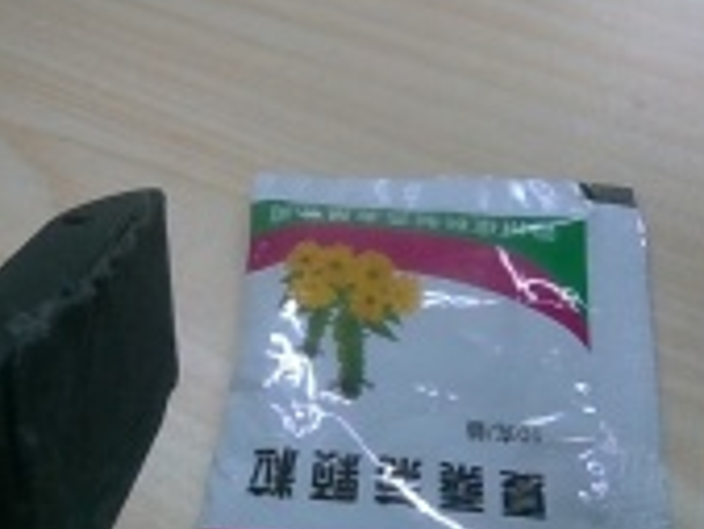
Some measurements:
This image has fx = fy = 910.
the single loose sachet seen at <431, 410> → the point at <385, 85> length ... 7.6 centimeters
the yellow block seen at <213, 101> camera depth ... Not found
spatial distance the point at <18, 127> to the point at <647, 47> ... 13.3 centimeters
